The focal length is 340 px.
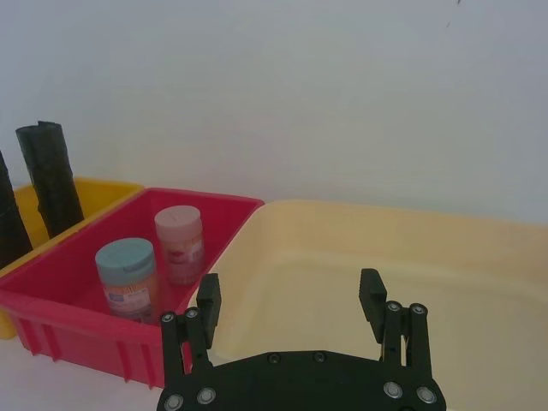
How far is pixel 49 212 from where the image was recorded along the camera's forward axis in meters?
0.42

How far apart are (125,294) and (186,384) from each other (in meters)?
0.21

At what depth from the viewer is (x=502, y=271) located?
1.229 feet

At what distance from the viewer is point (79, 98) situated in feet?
1.72

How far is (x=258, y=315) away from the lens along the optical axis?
339 mm

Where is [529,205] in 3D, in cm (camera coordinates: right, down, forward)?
(32.4, 0.0, 42.5)

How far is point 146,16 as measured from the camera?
448mm

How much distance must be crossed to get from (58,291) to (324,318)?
269mm

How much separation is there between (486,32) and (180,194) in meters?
0.41

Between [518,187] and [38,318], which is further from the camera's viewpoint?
[518,187]

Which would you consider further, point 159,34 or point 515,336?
point 159,34

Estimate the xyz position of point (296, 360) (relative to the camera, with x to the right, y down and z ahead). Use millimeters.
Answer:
(7, 51, 110)

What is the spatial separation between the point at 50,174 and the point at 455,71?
1.613ft

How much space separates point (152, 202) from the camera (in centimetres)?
46.4

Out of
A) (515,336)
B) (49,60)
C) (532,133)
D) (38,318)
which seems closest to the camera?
(38,318)

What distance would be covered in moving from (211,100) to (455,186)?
0.35 m

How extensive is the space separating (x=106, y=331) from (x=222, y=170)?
31.3cm

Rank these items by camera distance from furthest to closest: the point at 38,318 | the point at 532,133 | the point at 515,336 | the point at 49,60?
the point at 49,60 → the point at 532,133 → the point at 515,336 → the point at 38,318

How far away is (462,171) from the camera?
43.2 centimetres

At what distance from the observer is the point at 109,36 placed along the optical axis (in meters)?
0.47

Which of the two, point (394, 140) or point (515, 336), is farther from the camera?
point (394, 140)

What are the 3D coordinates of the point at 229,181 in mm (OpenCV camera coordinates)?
(-70, -38, 516)

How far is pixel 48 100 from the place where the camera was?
0.54 m
